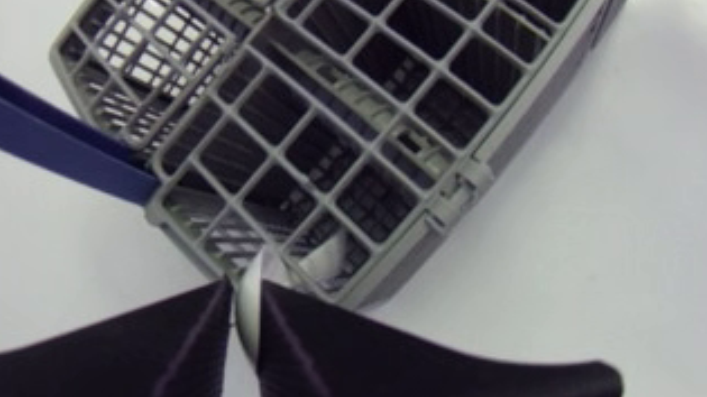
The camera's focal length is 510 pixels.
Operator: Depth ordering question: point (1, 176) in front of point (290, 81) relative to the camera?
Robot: no
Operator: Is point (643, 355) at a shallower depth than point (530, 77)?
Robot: no
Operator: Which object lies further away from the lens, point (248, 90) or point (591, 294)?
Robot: point (591, 294)
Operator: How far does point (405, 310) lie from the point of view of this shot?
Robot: 23.9 cm
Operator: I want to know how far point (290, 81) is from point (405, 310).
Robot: 13.7 cm
